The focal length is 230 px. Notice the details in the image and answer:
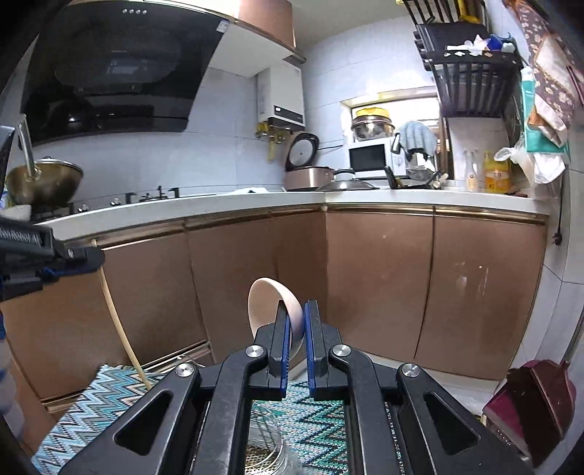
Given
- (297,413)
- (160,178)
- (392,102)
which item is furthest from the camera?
(392,102)

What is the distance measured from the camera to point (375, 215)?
80.0 centimetres

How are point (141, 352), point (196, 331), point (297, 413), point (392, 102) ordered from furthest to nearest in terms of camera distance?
point (392, 102), point (196, 331), point (141, 352), point (297, 413)

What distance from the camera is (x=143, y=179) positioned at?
823mm

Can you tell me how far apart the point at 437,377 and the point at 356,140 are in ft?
4.68

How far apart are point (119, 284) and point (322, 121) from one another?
156.1 centimetres

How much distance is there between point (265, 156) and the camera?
1.36 metres

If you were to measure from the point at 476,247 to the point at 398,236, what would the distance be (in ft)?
0.98

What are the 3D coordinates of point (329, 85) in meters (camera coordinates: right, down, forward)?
(0.238, -1.201, 1.324)

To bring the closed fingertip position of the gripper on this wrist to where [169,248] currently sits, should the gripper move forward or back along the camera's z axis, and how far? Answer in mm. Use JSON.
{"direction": "forward", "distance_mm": 336}

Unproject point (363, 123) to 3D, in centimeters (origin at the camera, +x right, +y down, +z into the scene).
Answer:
(42.0, -79.3, 122.5)

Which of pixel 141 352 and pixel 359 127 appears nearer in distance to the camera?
pixel 141 352

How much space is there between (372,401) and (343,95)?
169.9cm

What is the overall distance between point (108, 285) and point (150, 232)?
0.16 m

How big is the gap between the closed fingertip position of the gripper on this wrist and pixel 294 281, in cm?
70.9

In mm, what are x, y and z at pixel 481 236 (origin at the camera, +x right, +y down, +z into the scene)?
(608, -41, 557)

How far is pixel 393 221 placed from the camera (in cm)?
75.9

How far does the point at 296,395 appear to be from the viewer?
1.038 ft

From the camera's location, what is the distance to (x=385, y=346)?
866mm

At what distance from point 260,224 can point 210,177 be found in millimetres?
629

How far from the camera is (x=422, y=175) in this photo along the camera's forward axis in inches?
41.25

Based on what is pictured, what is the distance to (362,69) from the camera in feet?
3.76

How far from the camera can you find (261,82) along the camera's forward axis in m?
1.17

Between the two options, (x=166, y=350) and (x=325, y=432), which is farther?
(x=166, y=350)

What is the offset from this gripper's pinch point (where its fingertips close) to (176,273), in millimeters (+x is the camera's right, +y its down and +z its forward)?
(-291, 22, 355)

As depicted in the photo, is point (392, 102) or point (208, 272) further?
point (392, 102)

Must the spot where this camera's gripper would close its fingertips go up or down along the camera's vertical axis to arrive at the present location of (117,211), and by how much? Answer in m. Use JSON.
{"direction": "up", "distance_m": 0.115}
